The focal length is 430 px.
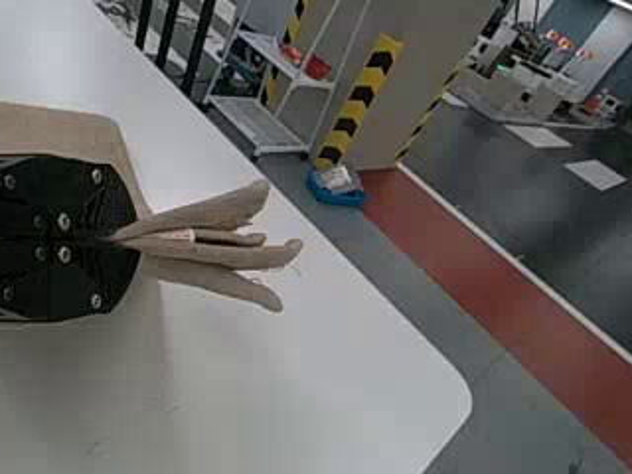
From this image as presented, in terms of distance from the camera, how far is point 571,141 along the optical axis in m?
7.374

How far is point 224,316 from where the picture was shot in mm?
362

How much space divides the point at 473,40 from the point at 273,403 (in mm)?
2769

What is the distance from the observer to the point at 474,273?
2400mm

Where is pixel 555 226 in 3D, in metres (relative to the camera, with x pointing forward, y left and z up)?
(3.628, -1.938, 0.089)

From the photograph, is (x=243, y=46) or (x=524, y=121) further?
(x=524, y=121)

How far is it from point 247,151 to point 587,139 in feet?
26.315

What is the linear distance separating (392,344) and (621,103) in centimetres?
1226.7

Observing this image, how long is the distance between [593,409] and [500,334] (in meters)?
0.459

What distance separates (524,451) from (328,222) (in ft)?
3.989

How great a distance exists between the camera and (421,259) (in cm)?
226.2

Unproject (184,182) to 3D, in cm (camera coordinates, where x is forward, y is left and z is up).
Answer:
(47.9, 15.0, 6.2)

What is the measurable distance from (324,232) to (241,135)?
0.816 meters

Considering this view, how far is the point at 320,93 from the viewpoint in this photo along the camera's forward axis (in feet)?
7.936

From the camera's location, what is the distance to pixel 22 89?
18.70 inches

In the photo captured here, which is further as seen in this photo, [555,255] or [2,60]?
[555,255]

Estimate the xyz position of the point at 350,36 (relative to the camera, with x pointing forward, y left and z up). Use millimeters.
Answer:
(2232, -174, 1040)

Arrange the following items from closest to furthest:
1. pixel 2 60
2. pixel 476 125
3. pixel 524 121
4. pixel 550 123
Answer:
1. pixel 2 60
2. pixel 476 125
3. pixel 524 121
4. pixel 550 123

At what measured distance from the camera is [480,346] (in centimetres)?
191.5

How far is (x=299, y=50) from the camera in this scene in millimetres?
2509

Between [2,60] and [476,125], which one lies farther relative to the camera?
[476,125]

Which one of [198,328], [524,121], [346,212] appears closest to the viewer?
[198,328]

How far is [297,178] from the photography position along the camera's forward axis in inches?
92.66
